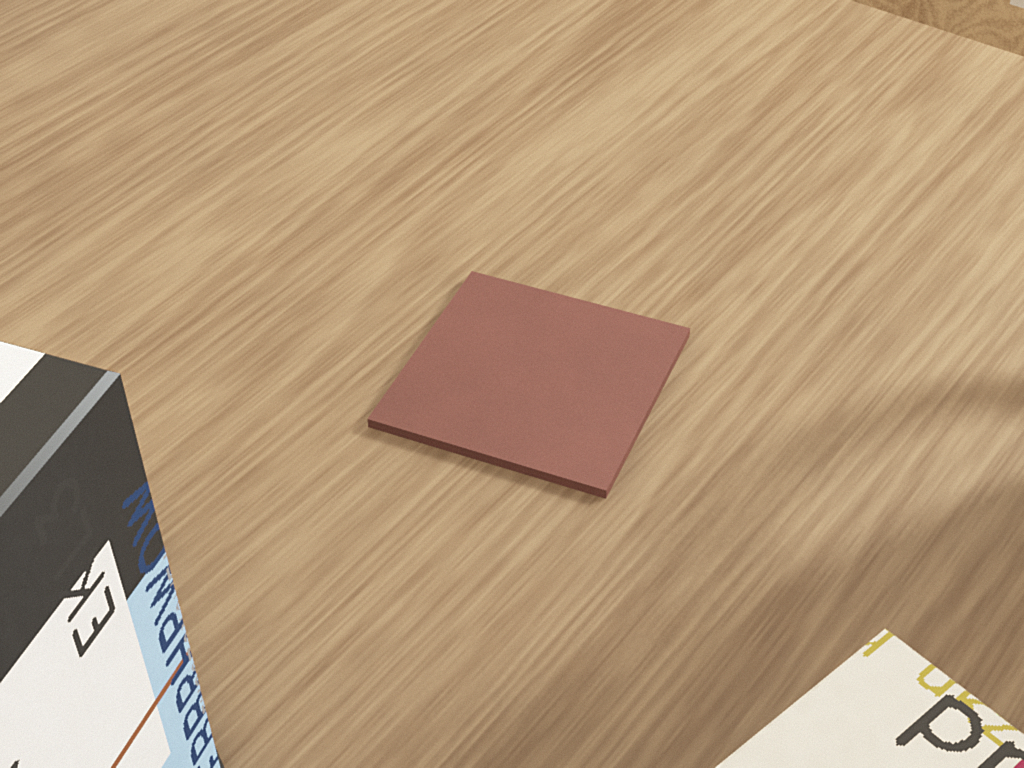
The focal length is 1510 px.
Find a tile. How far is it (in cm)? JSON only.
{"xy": [533, 382], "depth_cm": 34.3}
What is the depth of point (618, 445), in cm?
32.8
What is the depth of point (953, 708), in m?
0.248
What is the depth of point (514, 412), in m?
0.336
